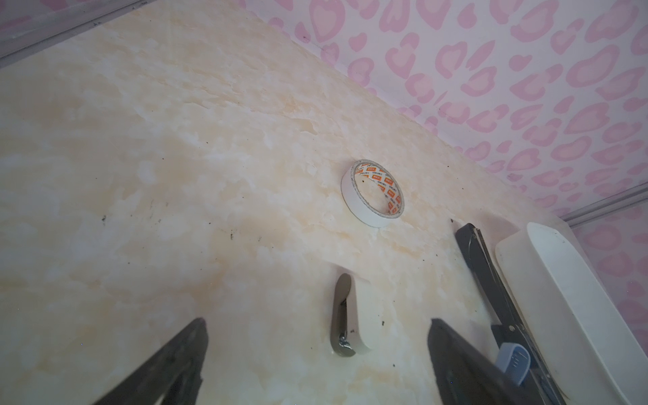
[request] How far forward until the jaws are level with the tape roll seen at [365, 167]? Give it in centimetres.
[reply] About 26.0 cm.
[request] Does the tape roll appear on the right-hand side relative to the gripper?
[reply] Yes.
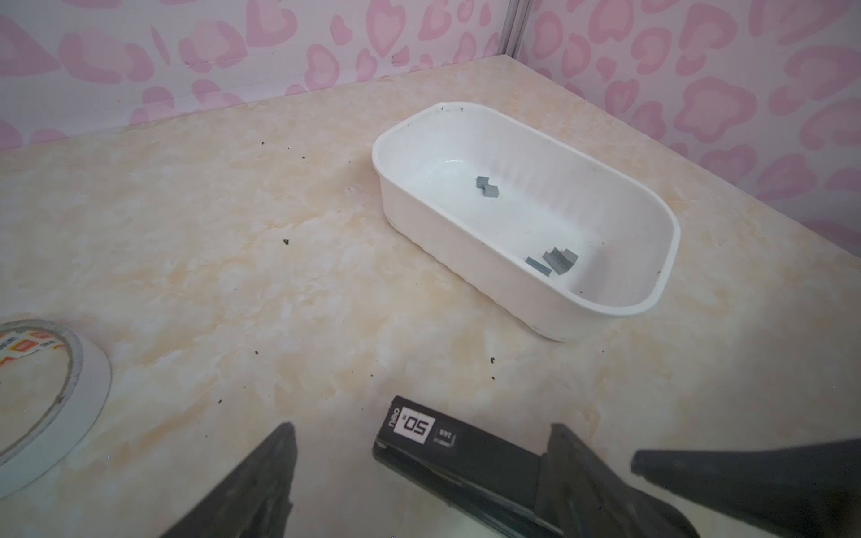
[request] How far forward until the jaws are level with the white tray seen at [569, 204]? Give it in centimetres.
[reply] About 24.3 cm.
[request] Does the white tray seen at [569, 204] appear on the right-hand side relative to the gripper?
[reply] Yes.
